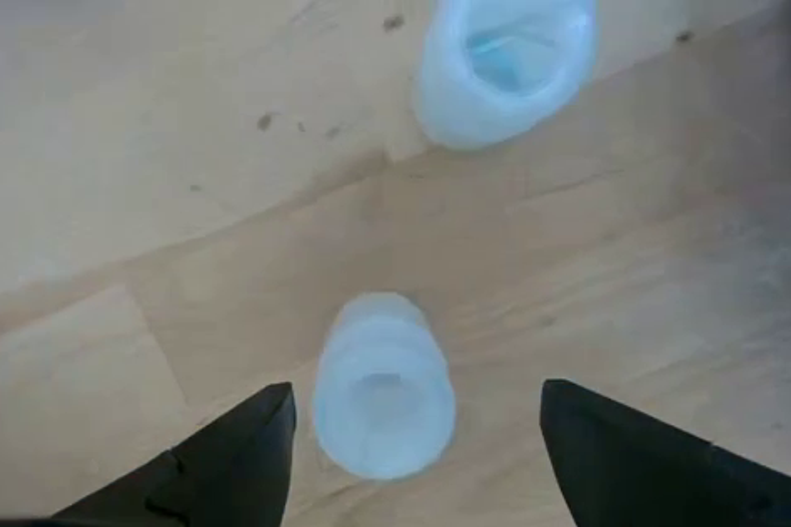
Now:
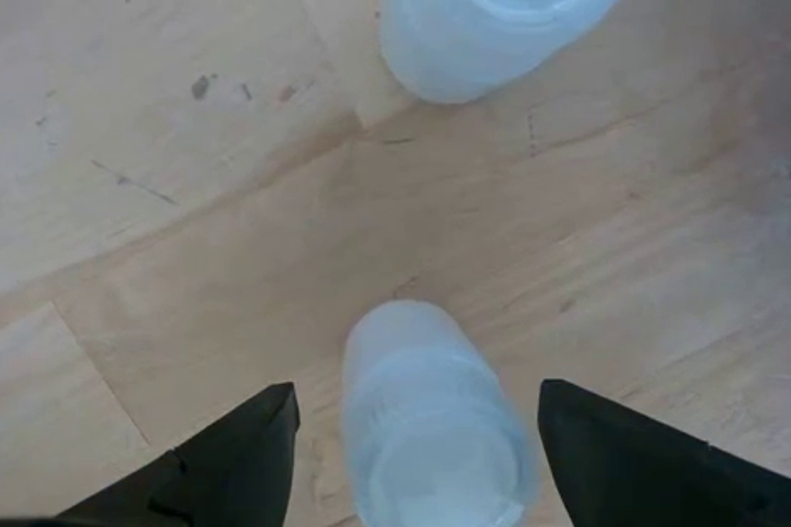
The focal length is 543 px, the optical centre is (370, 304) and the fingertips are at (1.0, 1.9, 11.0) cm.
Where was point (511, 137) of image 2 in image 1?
[510, 181]
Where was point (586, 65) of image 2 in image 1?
[575, 129]
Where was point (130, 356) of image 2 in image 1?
[185, 331]
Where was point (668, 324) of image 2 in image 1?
[634, 345]
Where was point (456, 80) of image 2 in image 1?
[465, 135]
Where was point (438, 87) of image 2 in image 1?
[450, 137]
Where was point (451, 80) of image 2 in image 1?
[461, 135]
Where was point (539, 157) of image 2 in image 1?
[532, 199]
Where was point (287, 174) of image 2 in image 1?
[328, 194]
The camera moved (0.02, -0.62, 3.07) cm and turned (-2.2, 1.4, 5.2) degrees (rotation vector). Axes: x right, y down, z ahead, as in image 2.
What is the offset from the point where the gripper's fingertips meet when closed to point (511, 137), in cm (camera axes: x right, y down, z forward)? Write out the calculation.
Match in image 1: (510, 181)
Lens distortion: small
Corrected for the turn = (510, 181) rotated by (2.2, -1.4, -5.2) degrees = (485, 148)
Parallax in x = 485 - 511 = -26 px
Pixels from centre = 485 - 370 = 115 px
Depth = (focal length × move right - pixels from centre × move ahead) / parallax = (543 × 0.02 - 115 × 3.07) / (-26) = (10.86 - 353.05) / (-26) = -342.19 / (-26) = 13.2 cm
Right of the camera = (x - centre x) × depth / focal length = (511 - 370) × 13.2 / 543 = 3.4 cm
Down from the camera = (y - centre y) × depth / focal length = (137 - 304) × 13.2 / 543 = -4.1 cm
From the fingertips = (right, down, depth) - fingertips = (3.4, -4.1, 13.2) - (1.0, 1.9, 11.0) = (2.4, -6.0, 2.2) cm
Between the fingers? no
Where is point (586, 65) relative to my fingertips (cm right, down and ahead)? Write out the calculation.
Match in image 1: (575, 129)
Lens distortion: small
Corrected for the turn = (575, 129) rotated by (2.2, -1.4, -5.2) degrees = (545, 90)
Parallax in x = 545 - 586 = -41 px
Pixels from centre = 545 - 370 = 175 px
Depth = (focal length × move right - pixels from centre × move ahead) / parallax = (543 × 0.02 - 175 × 3.07) / (-41) = (10.86 - 537.25) / (-41) = -526.39 / (-41) = 12.8 cm
Right of the camera = (x - centre x) × depth / focal length = (586 - 370) × 12.8 / 543 = 5.1 cm
Down from the camera = (y - centre y) × depth / focal length = (65 - 304) × 12.8 / 543 = -5.6 cm
From the fingertips = (right, down, depth) - fingertips = (5.1, -5.6, 12.8) - (1.0, 1.9, 11.0) = (4.1, -7.5, 1.8) cm
Between the fingers? no
